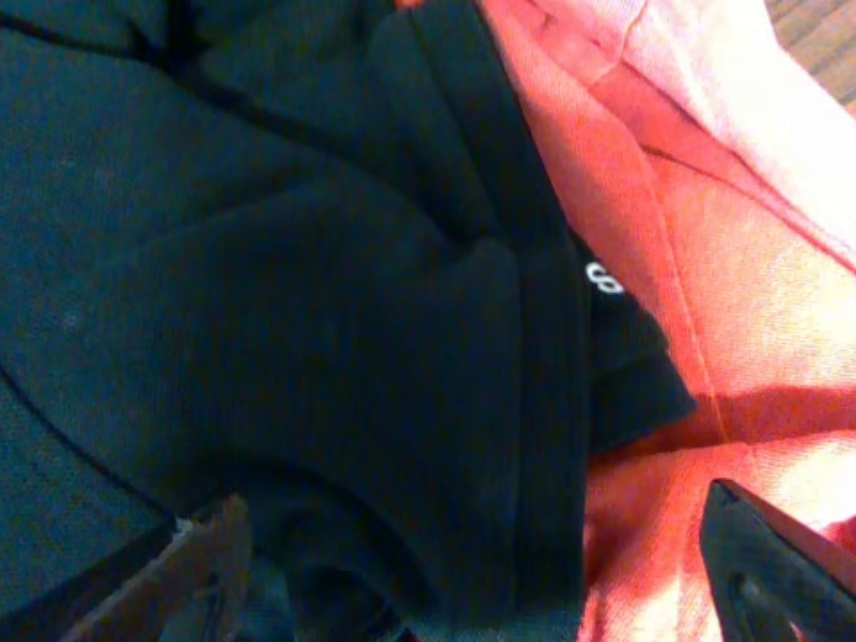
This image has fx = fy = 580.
Prompt: Which side of the frame, right or left, is free of the red garment at x=855, y=323?
Response: left

Prompt: If you ran np.fliplr on the photo, which side would the black fabric at x=255, y=300 appear on, right or left?
Response: right

